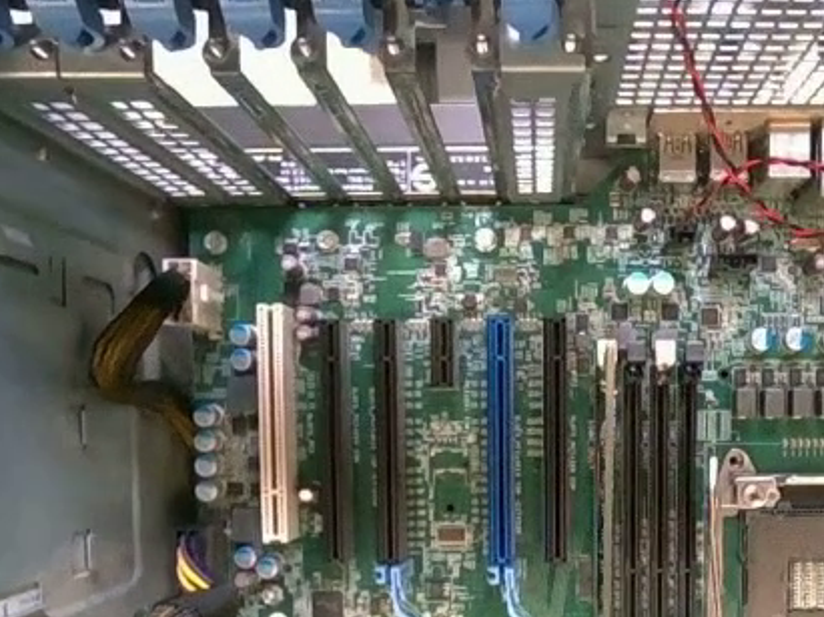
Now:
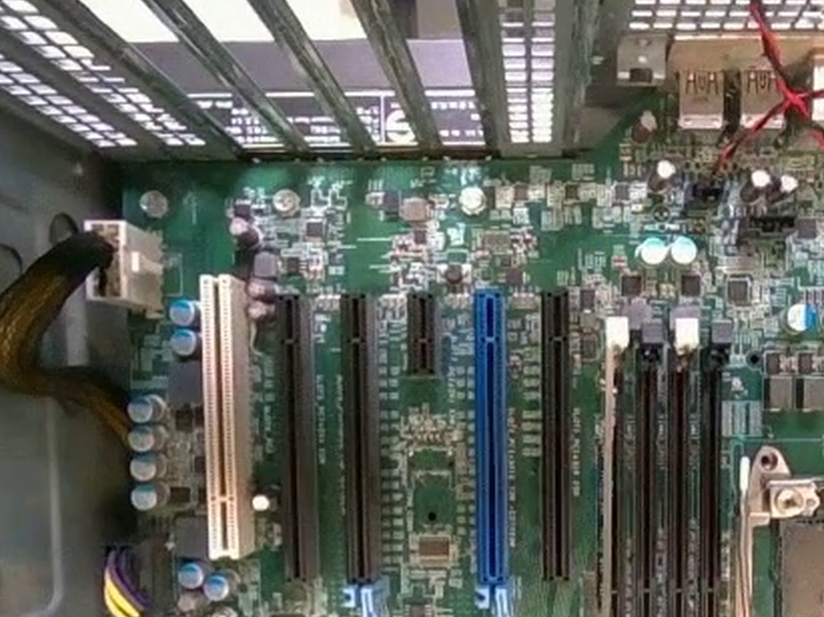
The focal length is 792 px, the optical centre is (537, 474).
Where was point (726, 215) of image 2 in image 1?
[700, 252]
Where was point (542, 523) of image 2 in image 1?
[544, 513]
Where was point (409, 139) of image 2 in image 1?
[432, 188]
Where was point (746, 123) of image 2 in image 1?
[715, 177]
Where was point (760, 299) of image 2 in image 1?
[729, 323]
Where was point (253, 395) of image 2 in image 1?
[298, 404]
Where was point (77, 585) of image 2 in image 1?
[152, 565]
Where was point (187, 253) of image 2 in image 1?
[243, 284]
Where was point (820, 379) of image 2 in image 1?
[780, 391]
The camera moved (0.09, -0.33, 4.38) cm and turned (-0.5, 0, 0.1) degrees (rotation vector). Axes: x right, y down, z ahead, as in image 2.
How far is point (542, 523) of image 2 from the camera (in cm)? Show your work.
In image 1: (544, 513)
Lens distortion: small
With the camera's turn undone = (544, 513) rotated by (0.5, 0, -0.1) degrees = (544, 506)
Shift in y = 506 − 523 = -17 px
Pixels from centre = 506 − 474 = 32 px
Depth = (focal length × move down − pixels from centre × move ahead) / shift = (792 × (-0.33) − 32 × 4.38) / (-17) = (-261.36 − 140.16) / (-17) = -401.52 / (-17) = 23.6 cm
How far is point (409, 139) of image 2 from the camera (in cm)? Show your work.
In image 1: (432, 188)
Lens distortion: small
With the camera's turn undone = (432, 188) rotated by (0.5, 0, -0.1) degrees = (431, 180)
Shift in y = 180 − 139 = 41 px
Pixels from centre = 180 − 474 = -294 px
Depth = (focal length × move down − pixels from centre × move ahead) / shift = (792 × (-0.33) − (-294) × 4.38) / 41 = (-261.36 − (-1287.72)) / 41 = 1026.36 / 41 = 25.0 cm
